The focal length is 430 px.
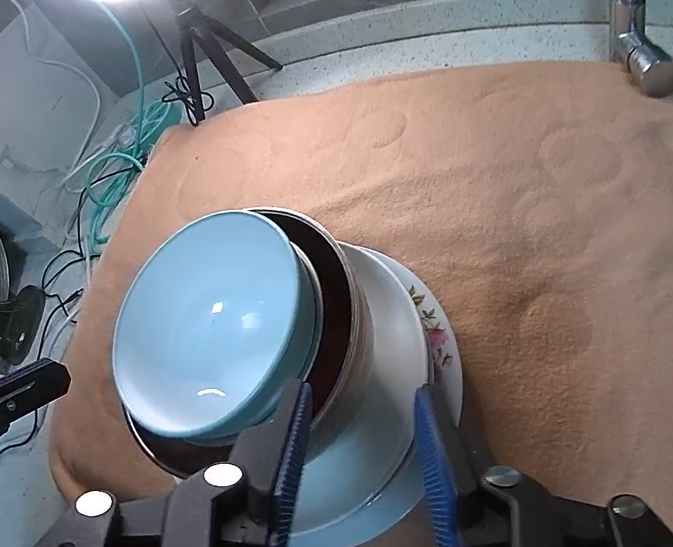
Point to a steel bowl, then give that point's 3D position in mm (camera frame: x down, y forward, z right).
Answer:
[349, 331], at (24, 174, 5)

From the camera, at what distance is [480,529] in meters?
0.067

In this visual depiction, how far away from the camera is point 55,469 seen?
1.129 ft

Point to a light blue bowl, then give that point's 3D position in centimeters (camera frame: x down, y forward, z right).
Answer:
(209,317), at (2.2, 20.6, -6.3)

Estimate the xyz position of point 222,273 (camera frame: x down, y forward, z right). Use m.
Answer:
(0.000, 0.207, -0.056)

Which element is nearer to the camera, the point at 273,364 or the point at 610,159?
the point at 273,364

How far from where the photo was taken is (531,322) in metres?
0.242

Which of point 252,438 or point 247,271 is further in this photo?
point 247,271

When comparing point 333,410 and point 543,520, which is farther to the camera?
point 333,410

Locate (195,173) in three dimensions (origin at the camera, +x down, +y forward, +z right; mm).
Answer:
(-112, 458, -158)

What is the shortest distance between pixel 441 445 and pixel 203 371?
130 millimetres

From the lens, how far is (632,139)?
0.265 m

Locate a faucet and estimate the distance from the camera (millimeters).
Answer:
(636, 52), 264 millimeters

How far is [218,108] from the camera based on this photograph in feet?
1.942

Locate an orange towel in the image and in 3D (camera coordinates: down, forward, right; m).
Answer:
(636, 261), at (-0.009, 0.228, 0.191)

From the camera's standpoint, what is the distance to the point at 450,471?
0.079m

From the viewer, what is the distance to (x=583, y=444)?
0.196m

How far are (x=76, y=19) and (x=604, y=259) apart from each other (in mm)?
800

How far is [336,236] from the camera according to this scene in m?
0.329

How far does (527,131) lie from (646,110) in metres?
0.111
